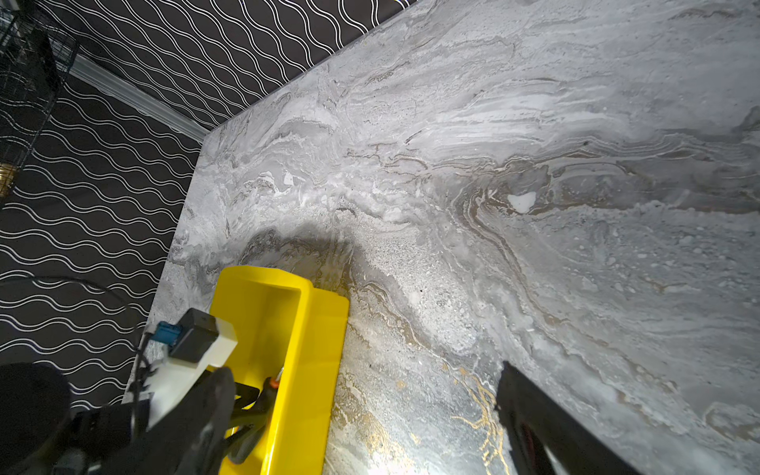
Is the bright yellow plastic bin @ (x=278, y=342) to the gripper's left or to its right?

Left.

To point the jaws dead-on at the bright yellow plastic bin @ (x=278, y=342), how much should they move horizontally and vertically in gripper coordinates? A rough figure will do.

Left 114 millimeters, down 192 millimeters.

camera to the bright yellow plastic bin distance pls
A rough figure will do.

Around 350 millimeters.

